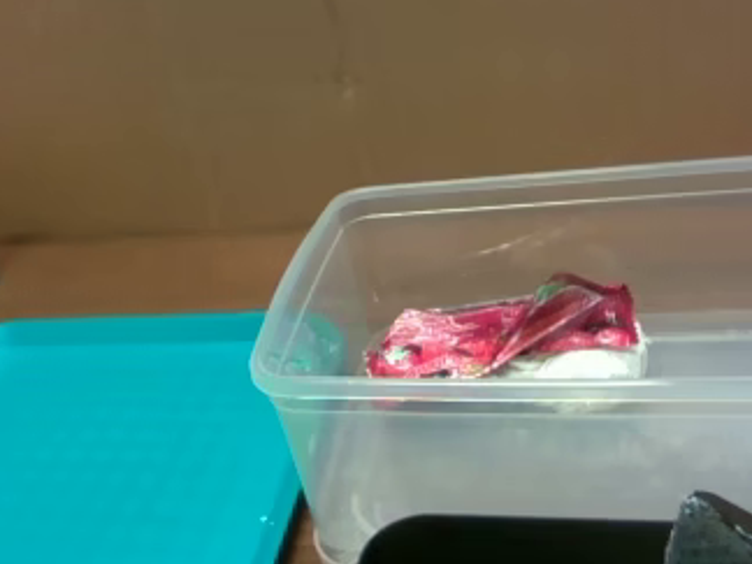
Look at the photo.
Moving straight along its axis, the tool tip reaches the level of the teal tray located at (87, 428) after 11.5 inches.
In this image, the teal tray located at (87, 428) sits on the gripper's left.
